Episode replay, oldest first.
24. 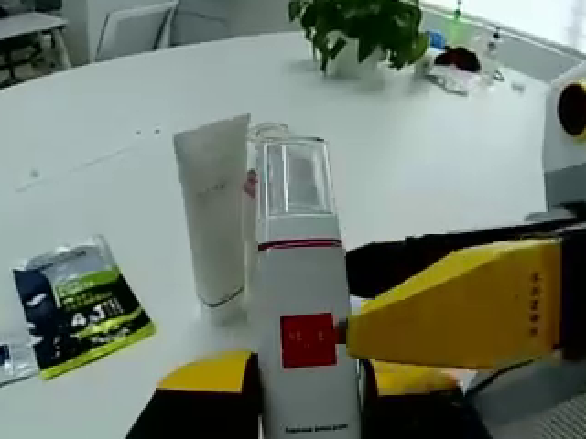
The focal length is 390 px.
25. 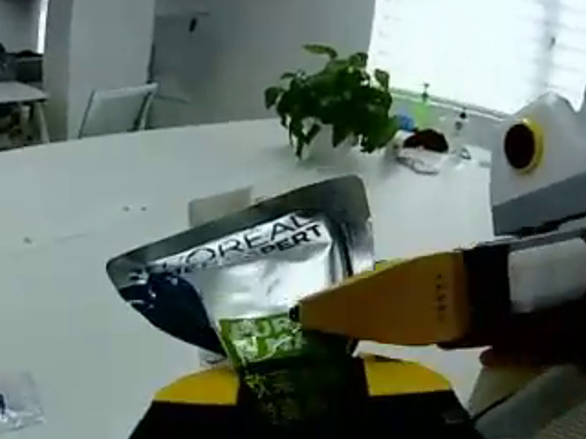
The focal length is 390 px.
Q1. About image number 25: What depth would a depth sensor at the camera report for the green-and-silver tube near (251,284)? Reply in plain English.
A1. Maybe 124 mm.

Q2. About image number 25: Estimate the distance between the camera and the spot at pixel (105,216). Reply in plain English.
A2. It's roughly 628 mm from the lens.

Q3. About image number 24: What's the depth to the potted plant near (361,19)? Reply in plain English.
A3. I'd say 846 mm.

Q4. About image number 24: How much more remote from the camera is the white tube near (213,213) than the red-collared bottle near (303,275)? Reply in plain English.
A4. Looks like 160 mm.

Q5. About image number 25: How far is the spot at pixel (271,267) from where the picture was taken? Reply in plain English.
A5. Roughly 127 mm.

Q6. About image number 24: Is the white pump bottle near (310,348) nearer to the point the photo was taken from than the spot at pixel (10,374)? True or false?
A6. true

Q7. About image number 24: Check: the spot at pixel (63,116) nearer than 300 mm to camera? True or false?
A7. false

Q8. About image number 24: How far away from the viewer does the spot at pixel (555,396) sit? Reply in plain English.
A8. That's 212 mm.

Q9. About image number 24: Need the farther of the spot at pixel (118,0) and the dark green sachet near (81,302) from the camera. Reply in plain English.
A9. The spot at pixel (118,0) sits farther back.

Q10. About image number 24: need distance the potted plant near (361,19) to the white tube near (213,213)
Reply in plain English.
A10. approx 784 mm

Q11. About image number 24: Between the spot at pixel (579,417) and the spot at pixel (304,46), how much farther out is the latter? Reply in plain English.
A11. Approximately 1146 mm.

